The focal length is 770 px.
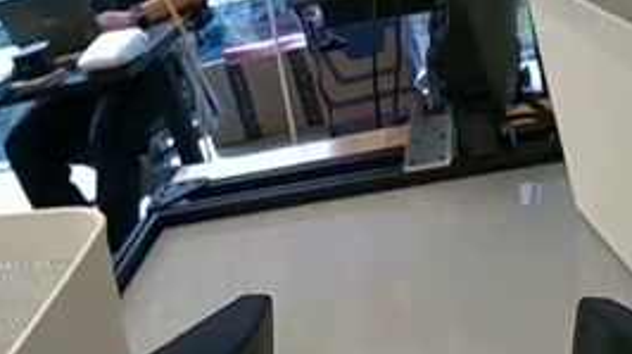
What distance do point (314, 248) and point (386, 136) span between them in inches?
9.34

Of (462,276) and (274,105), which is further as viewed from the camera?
(274,105)

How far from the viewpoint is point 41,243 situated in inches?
14.98

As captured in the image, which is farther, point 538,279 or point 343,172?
point 343,172

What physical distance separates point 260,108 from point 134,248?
109.72 inches

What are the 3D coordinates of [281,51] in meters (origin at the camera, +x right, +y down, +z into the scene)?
(-0.150, -0.553, 3.433)

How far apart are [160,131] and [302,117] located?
0.842 meters

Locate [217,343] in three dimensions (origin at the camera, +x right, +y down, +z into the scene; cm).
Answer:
(-1.1, 1.9, 8.7)

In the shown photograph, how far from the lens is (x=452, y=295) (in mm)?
627

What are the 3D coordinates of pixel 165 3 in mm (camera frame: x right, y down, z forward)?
(-541, -622, 2814)

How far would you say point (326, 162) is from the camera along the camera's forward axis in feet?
3.052

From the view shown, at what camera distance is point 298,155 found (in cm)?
97.2

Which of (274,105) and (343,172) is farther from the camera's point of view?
(274,105)

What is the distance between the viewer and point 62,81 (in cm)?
231.0

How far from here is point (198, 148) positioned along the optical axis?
3.020 meters

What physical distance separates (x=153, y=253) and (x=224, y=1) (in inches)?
113.31

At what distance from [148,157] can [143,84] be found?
0.999 ft

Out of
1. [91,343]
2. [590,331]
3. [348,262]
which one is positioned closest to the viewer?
[590,331]

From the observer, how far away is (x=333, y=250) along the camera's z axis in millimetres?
750

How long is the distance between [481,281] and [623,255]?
12.0 cm

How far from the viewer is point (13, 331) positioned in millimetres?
405

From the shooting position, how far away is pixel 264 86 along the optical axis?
11.750 feet

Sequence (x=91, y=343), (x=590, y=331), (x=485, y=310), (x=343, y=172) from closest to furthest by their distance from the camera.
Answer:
(x=590, y=331) < (x=91, y=343) < (x=485, y=310) < (x=343, y=172)
